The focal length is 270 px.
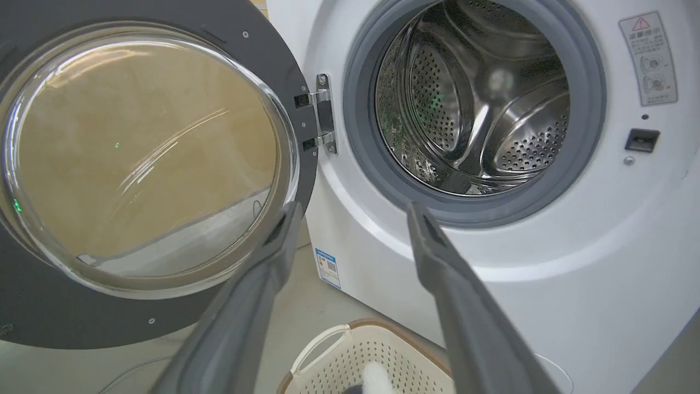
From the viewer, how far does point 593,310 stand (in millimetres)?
321

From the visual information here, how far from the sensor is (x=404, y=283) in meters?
0.523

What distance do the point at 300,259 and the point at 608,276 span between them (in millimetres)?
740

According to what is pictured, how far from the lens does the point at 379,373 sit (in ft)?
1.325

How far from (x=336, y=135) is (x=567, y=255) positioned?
1.262 feet

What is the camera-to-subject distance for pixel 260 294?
0.243ft

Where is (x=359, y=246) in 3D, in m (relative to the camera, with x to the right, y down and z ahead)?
(0.021, 0.109, 0.562)

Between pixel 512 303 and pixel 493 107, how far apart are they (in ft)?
1.512

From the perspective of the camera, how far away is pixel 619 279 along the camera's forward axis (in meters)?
0.289

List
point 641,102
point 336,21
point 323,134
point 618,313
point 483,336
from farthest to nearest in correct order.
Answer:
point 323,134 > point 336,21 > point 618,313 > point 641,102 > point 483,336

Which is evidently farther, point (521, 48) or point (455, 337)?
point (521, 48)

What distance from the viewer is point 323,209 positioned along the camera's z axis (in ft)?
1.925

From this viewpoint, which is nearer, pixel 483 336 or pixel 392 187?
pixel 483 336

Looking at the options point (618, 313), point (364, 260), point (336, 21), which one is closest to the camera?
point (618, 313)

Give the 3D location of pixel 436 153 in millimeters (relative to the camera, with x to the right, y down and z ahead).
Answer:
(250, -117, 779)

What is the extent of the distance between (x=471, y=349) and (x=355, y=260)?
54.6 cm

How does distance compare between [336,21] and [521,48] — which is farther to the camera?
[521,48]

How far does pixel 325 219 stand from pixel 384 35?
1.226 ft

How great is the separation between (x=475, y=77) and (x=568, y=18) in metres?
0.432

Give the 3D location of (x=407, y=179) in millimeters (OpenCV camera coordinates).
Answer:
(105, -26, 495)

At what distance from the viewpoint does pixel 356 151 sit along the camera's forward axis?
0.483 meters

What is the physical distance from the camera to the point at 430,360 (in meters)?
0.408

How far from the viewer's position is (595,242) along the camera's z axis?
0.304 metres
